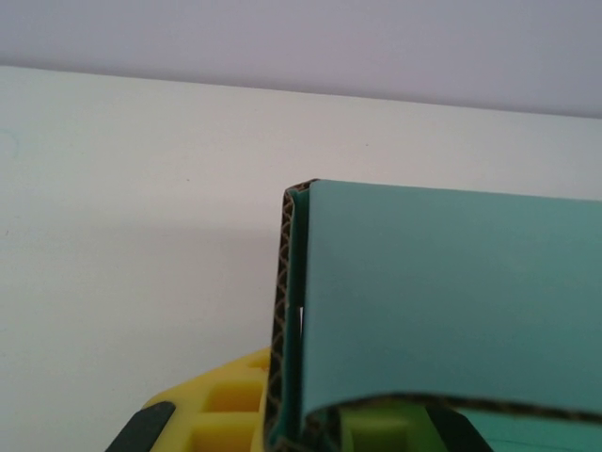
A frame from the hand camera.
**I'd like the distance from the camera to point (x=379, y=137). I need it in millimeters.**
about 423 mm

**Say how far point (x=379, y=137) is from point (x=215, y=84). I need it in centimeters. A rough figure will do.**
about 21 cm

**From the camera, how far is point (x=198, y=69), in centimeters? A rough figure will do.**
about 43 cm

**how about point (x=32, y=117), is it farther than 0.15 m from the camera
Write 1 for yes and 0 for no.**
1

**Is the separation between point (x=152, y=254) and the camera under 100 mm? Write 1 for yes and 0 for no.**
0

